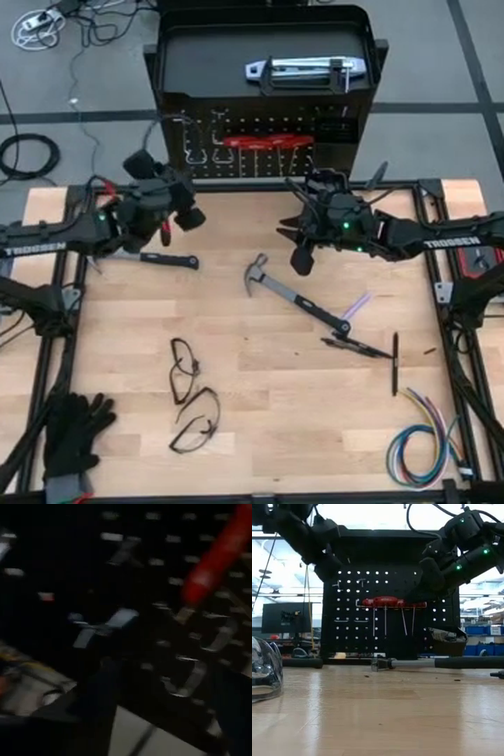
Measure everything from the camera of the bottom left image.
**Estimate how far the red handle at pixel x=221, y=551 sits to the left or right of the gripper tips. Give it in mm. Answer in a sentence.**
The lateral offset of the red handle at pixel x=221, y=551 from the gripper fingertips is 68 millimetres to the right.

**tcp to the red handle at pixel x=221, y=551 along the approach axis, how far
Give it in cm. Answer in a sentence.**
The forward distance from the fingertips along the approach axis to the red handle at pixel x=221, y=551 is 15.2 centimetres.

